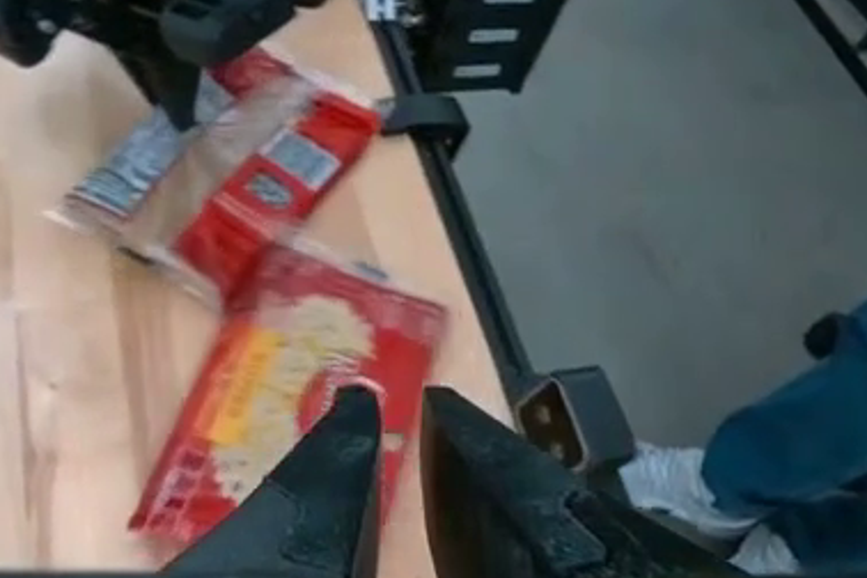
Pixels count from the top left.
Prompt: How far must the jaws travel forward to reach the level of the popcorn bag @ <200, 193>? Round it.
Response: 30 centimetres along the approach axis.

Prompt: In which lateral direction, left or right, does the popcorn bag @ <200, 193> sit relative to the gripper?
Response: Pretty sure it's left.

